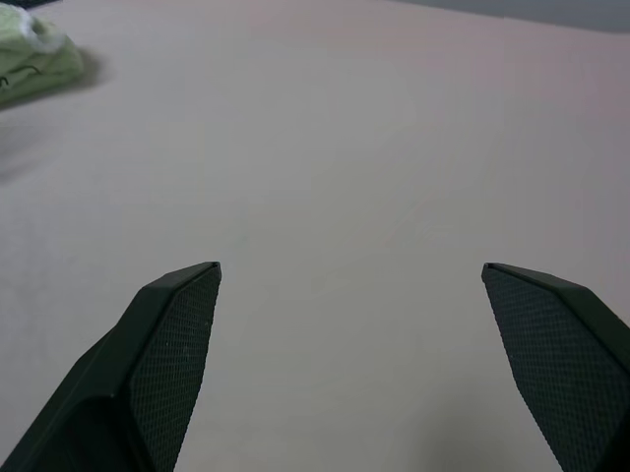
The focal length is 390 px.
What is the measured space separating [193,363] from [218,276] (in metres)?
0.025

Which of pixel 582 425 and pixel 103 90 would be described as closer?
pixel 582 425

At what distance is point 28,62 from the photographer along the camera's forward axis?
1.216 ft

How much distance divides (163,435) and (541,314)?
2.97 inches

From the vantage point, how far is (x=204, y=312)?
89 mm

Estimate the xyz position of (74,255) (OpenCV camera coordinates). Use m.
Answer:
(-0.143, 0.011, 0.234)

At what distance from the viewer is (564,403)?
70 mm

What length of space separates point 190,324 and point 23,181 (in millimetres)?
301

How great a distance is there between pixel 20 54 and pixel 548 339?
473 mm

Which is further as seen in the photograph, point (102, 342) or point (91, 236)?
point (91, 236)

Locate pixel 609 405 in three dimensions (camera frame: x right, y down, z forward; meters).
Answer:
(0.047, 0.027, 0.061)

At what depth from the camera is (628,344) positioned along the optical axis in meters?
0.062

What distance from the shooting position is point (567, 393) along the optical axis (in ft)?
0.229

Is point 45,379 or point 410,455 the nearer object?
point 410,455

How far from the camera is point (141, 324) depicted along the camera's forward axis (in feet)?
0.216

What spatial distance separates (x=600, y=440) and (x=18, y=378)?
21.4 cm

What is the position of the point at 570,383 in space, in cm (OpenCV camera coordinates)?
(4.7, 2.6, 6.9)

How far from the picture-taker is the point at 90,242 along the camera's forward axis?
24.2cm

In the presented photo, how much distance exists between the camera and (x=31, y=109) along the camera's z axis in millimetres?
390

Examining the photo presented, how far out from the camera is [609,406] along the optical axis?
0.199 ft

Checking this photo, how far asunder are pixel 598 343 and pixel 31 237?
29.4 centimetres

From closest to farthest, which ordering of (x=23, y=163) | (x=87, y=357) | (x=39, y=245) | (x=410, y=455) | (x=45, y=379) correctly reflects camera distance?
(x=87, y=357) < (x=410, y=455) < (x=45, y=379) < (x=39, y=245) < (x=23, y=163)

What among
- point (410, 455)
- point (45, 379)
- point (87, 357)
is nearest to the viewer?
point (87, 357)
